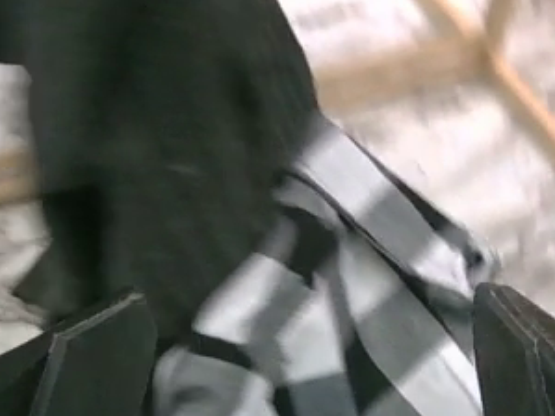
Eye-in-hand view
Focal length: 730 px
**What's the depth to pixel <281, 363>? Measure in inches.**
11.2 inches, roughly.

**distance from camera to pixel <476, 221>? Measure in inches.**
21.5 inches from the camera.

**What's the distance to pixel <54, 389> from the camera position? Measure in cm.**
About 9.9 centimeters from the camera.

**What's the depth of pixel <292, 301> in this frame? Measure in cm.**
28.2 centimeters, roughly.

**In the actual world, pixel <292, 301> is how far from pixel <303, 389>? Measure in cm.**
Best guess: 3.8 centimeters.

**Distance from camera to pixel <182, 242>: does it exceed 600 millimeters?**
no

